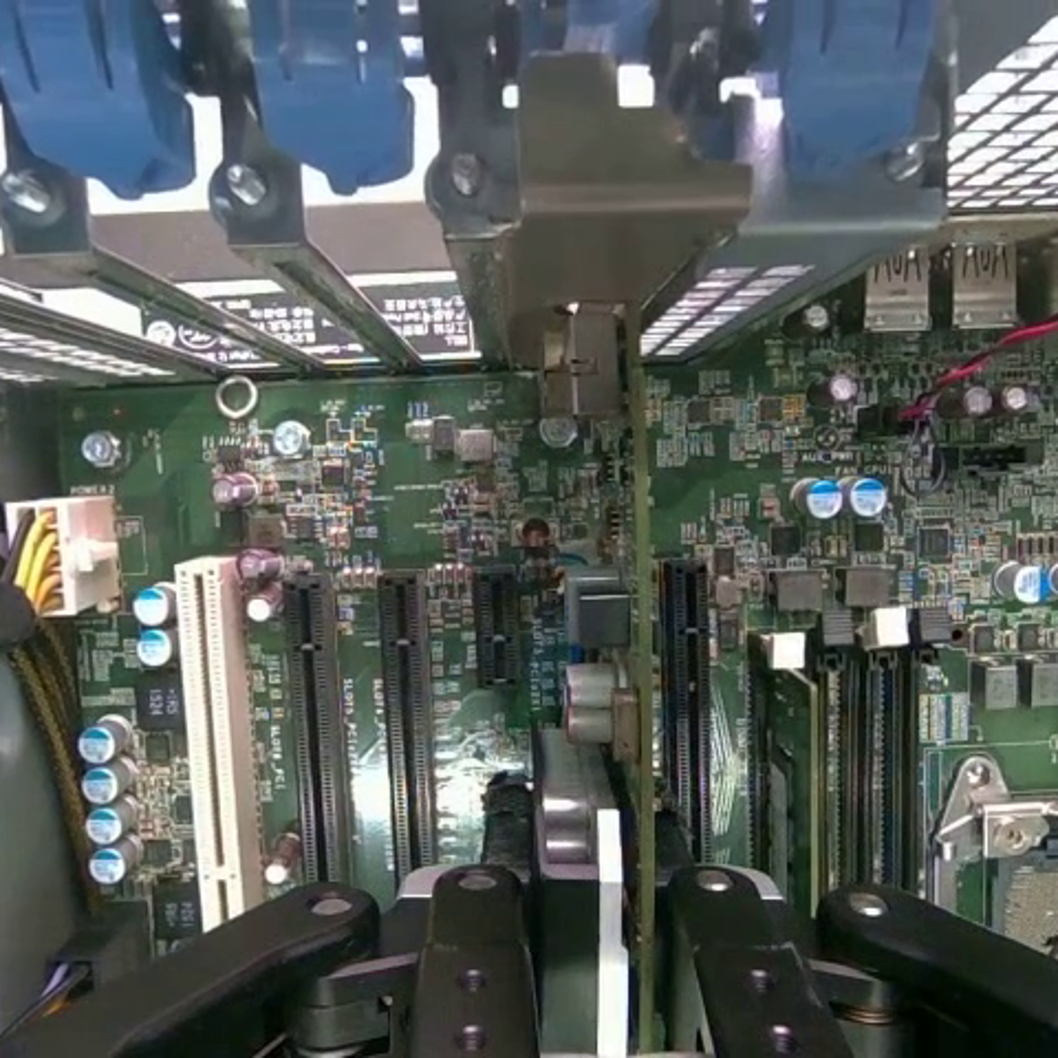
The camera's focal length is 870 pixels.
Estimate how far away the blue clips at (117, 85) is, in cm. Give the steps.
Real size ≈ 1.3 cm
Endpoints: (14, 111), (178, 70)
Size in pixels = sqrt((178 - 14)^2 + (111 - 70)^2) = 169 px
Distance from the camera = focal length * real size / size in pixels = 870 * 1.3 / 169 = 6.7 cm
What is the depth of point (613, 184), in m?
0.08
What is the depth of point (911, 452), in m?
0.19
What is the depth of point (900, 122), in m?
0.07
